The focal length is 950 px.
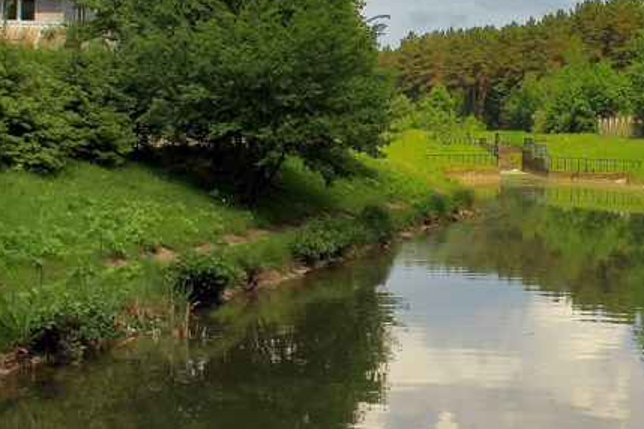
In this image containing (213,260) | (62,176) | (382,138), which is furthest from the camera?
(382,138)

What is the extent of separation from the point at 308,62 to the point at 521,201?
21850mm

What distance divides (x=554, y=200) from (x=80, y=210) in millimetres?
28475

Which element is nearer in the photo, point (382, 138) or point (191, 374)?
point (191, 374)

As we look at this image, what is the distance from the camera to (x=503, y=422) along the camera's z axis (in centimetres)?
1052

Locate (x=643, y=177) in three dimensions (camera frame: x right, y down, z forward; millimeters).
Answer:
(18362, -2038, 52657)

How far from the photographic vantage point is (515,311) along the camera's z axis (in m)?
16.8

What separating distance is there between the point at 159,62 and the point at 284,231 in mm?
4877

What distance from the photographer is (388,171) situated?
1377 inches

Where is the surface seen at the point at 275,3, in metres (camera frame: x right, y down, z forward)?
(-1.13, -5.21, 23.67)

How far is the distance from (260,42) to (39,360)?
10.9 metres

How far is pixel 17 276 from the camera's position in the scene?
14.3 meters

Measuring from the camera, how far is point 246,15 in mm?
22733

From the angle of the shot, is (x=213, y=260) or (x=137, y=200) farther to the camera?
(x=137, y=200)

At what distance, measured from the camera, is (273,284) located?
19143 mm

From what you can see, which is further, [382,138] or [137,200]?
[382,138]

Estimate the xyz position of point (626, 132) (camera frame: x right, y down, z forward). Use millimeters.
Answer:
(23413, -6236, 70777)

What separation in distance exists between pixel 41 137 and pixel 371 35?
29.3 ft

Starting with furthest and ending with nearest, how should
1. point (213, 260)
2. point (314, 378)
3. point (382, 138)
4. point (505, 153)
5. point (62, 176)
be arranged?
point (505, 153) > point (382, 138) > point (62, 176) > point (213, 260) > point (314, 378)

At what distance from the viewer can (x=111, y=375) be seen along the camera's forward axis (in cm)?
1259

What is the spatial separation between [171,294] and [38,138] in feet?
19.2

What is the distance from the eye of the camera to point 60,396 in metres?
11.7

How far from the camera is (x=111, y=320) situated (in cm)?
1364
